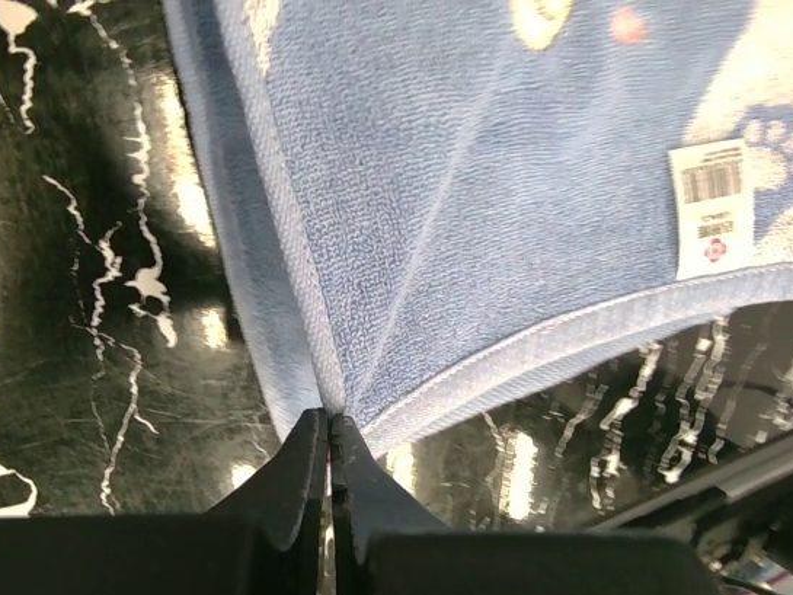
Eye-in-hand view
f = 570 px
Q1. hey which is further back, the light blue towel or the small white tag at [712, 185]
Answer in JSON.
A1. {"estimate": "small white tag"}

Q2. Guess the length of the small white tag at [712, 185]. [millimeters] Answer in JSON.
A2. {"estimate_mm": 49}

